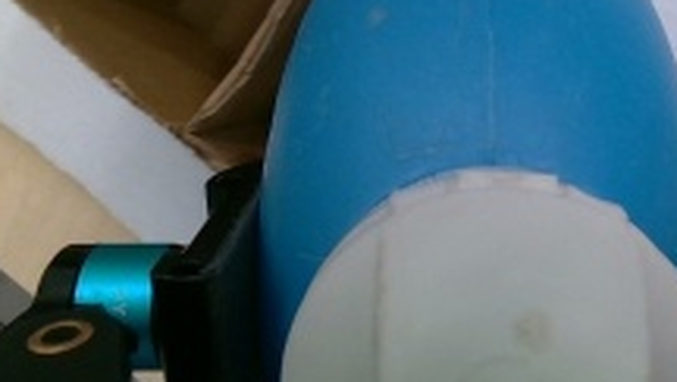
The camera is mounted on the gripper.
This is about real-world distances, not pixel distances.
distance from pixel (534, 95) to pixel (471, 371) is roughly 3.4 cm
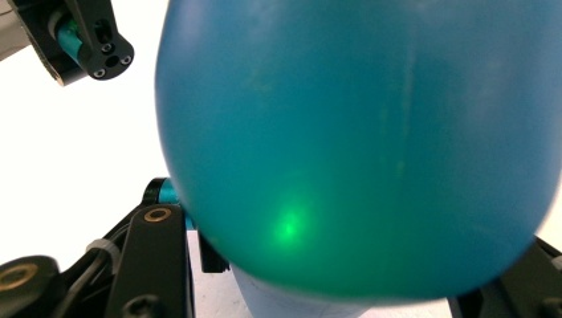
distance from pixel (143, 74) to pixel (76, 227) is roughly 14.5 cm
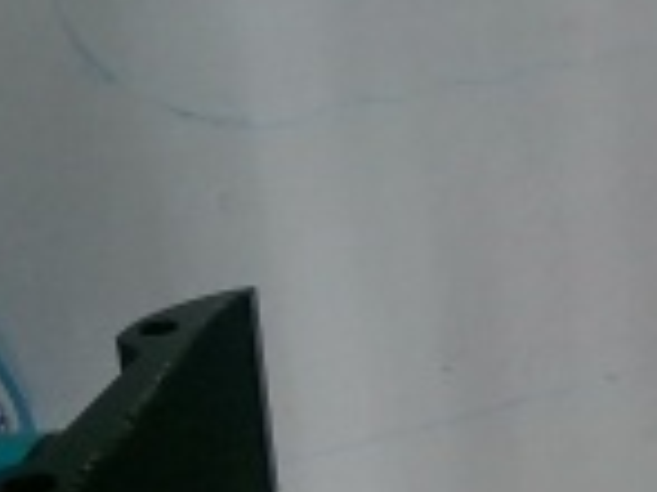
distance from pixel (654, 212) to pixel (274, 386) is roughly 9.2 cm
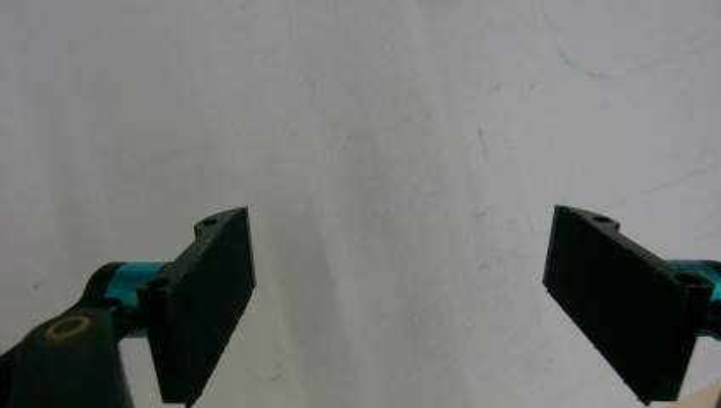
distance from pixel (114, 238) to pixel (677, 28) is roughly 33.9 cm
